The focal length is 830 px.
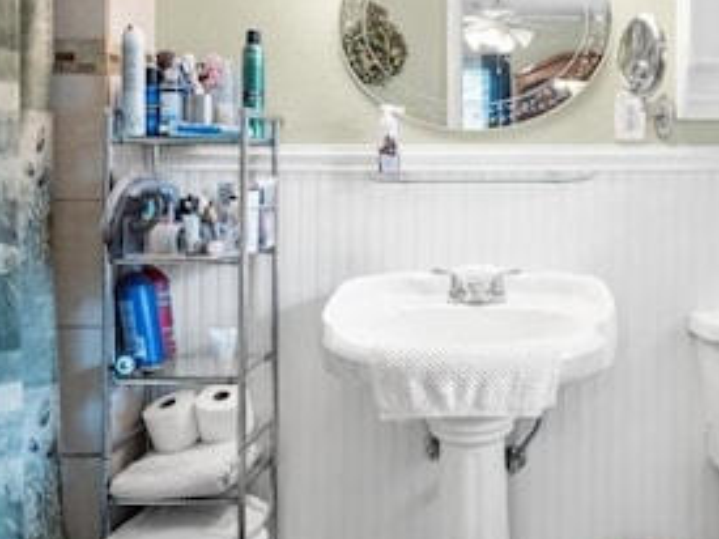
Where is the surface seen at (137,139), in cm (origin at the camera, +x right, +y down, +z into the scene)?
(-46, -28, 188)

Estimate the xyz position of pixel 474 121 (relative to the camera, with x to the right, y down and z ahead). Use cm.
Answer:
(29, -37, 202)

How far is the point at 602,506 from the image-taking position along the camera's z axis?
206 cm

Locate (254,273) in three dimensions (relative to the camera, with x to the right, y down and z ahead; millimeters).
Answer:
(-242, 2, 2149)

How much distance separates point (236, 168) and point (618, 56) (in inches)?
38.9

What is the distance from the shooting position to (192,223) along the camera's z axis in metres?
1.91

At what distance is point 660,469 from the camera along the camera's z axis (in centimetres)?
202

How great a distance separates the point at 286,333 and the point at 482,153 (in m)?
0.66

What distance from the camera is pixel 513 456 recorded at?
2.07m

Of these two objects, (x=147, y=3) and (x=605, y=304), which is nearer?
(x=605, y=304)

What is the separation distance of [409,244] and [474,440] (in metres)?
0.53

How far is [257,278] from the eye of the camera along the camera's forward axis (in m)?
2.15

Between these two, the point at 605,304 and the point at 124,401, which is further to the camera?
the point at 124,401

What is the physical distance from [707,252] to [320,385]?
1017 millimetres

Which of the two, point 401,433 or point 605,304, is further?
point 401,433

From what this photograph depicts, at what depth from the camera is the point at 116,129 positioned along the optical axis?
193 centimetres

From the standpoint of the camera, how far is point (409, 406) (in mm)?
1604

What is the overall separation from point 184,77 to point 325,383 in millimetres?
810

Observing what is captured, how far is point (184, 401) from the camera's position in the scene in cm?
210

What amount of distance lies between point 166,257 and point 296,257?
0.35 metres

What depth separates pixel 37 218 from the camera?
6.35 feet
